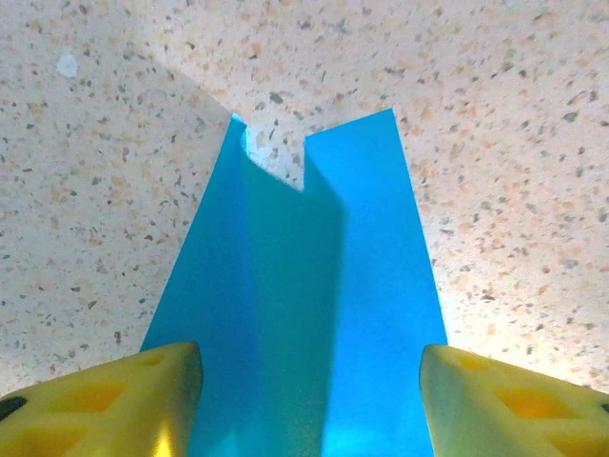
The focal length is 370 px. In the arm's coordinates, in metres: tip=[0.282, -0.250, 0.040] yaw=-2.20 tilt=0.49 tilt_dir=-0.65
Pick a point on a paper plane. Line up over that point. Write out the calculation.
Paper plane: at (313, 286)
Spot straight below the gripper: (309, 333)
Error right in the picture: about 0.001 m
Error up in the picture: about 0.016 m
Picture right, in the arm's axes = (cos(yaw), sin(yaw)) = (cos(-2.20), sin(-2.20)) = (-0.589, -0.808)
Picture up, in the arm's axes = (-sin(yaw), cos(yaw)) = (0.808, -0.589)
Move = error right * picture right + error up * picture up = 0.001 * (-0.589, -0.808) + 0.016 * (0.808, -0.589) = (0.012, -0.010) m
Goal = tip + move = (0.282, -0.250) + (0.012, -0.010) = (0.294, -0.260) m
Distance to move = sqrt(0.012^2 + (-0.010)^2) = 0.016 m
Lined up to begin with (within 0.02 m)? 0.016 < 0.02, so yes
